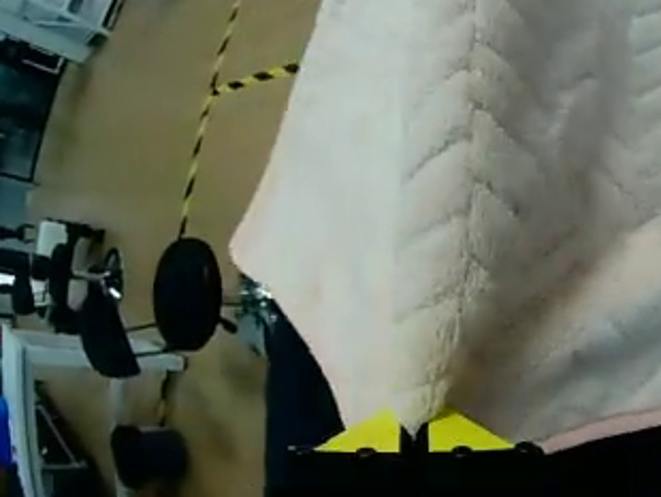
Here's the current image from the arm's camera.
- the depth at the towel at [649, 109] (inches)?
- About 4.9 in.
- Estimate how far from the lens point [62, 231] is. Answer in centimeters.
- About 236.1 cm.
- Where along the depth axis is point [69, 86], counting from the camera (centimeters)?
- About 378.3 cm.
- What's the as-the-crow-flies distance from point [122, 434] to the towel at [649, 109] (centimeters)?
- About 189.4 cm.
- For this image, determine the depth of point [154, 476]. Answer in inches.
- About 60.9 in.
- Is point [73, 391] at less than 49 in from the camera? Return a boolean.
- False
